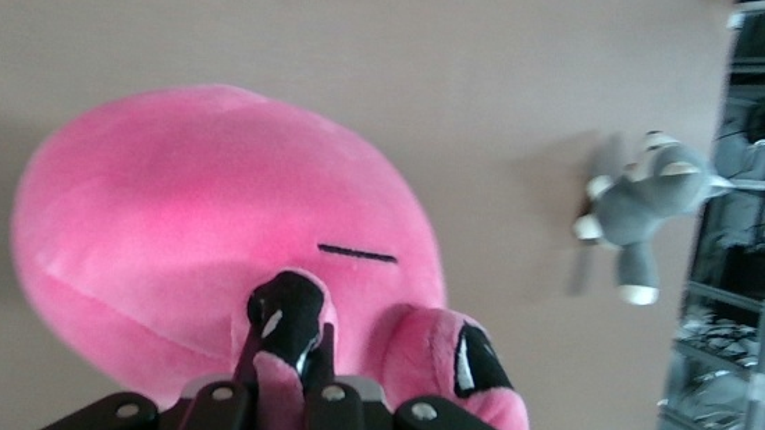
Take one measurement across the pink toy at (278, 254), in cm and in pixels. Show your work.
Physical span ≈ 15.2 cm
Edges: (13, 227), (439, 271)
Span in pixels = √((439 − 13)² + (271 − 227)²) = 428 px
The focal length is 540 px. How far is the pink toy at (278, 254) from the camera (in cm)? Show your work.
Distance from the camera = focal length × physical span / span in pixels = 540 × 15.2 / 428 = 19.2 cm
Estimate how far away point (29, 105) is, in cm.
46.6
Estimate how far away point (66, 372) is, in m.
0.516
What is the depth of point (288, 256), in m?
0.175
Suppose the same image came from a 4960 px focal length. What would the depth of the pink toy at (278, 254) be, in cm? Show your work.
Distance from the camera = focal length × physical span / span in pixels = 4960 × 15.2 / 428 = 176.1 cm
